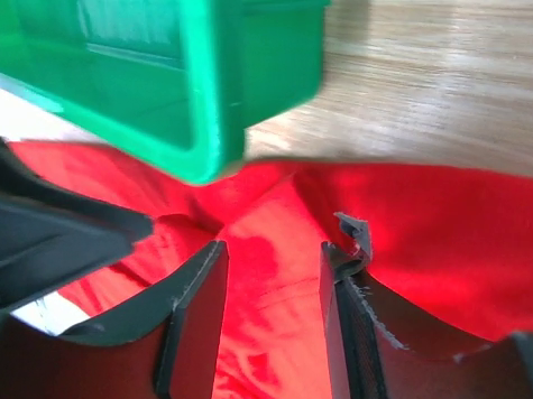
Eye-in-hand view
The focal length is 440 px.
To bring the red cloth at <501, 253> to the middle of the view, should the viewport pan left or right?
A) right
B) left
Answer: A)
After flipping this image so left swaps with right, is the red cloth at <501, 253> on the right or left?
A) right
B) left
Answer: B)
